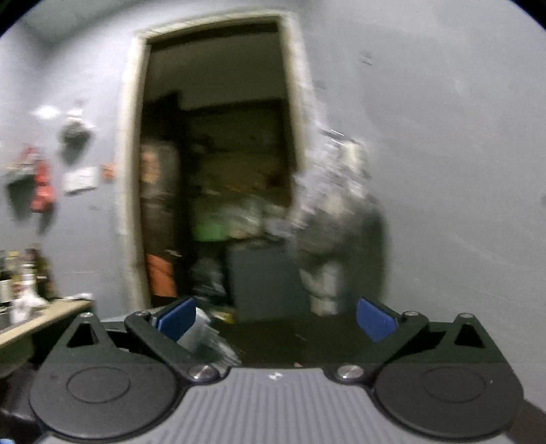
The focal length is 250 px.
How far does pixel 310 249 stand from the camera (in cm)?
60.0

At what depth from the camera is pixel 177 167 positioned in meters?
1.60

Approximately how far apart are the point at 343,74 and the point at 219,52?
109.5cm

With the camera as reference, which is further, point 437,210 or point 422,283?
point 422,283

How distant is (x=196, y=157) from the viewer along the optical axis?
6.631 feet

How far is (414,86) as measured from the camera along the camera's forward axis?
0.38m

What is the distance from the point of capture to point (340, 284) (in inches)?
33.09

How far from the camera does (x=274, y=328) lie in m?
0.59

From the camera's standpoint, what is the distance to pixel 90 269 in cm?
83.3

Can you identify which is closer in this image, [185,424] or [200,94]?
[185,424]

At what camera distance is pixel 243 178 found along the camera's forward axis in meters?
2.06

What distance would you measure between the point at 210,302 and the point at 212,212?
749mm

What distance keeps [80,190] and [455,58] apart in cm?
125.4

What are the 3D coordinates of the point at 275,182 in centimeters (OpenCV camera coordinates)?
(-1.7, -45.6, 207.9)

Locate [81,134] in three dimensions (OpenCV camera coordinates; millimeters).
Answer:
(-837, -441, 773)

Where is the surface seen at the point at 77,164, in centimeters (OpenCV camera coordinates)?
(-86.5, -31.7, 81.1)

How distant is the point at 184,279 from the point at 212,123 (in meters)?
1.36

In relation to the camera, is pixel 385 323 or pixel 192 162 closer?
pixel 385 323

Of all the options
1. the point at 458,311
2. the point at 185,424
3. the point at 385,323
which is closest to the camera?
the point at 185,424

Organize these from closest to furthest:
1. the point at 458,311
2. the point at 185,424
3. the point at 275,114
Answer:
1. the point at 185,424
2. the point at 458,311
3. the point at 275,114

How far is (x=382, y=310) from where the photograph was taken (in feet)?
0.34

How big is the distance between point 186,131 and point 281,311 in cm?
163.1

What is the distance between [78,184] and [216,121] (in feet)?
4.91
